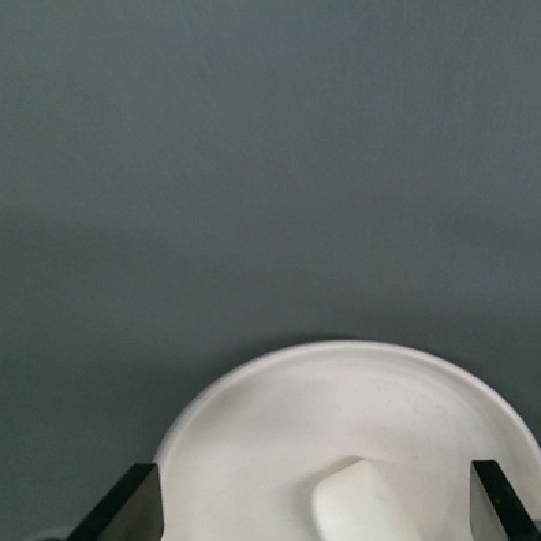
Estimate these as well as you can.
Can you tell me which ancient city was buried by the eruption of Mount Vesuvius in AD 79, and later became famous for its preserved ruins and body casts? That city was Pompeii.
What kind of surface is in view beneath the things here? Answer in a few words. A plain dark grey surface
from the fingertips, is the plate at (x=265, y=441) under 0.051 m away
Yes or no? No.
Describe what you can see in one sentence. A pale object with rounded edges sits on a round white plate on a dark grey surface, with the dark gripper fingers showing at the lower left and right.
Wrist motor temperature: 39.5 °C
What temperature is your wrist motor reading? The wrist motor is reading 39.5 °C.
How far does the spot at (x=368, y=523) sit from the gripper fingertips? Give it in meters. 0.132 m.
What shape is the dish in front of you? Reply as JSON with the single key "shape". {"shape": "round"}
